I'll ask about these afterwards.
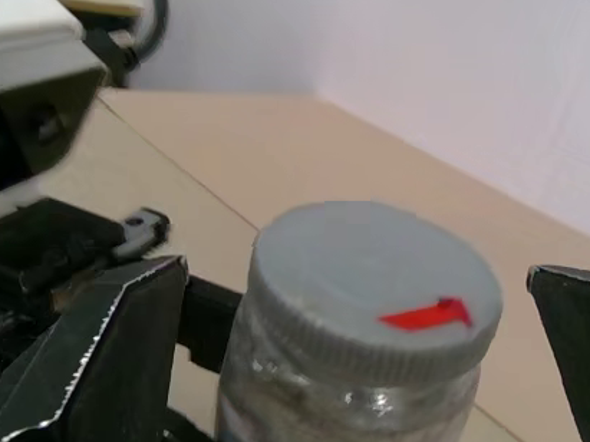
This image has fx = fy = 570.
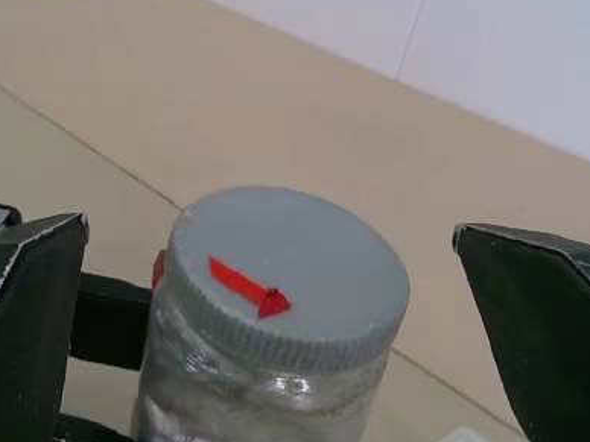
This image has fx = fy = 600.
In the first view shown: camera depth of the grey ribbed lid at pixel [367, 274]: 103 mm
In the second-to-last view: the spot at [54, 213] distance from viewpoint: 165 mm
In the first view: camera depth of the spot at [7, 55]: 120 mm
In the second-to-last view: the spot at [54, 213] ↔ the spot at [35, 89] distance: 53 mm
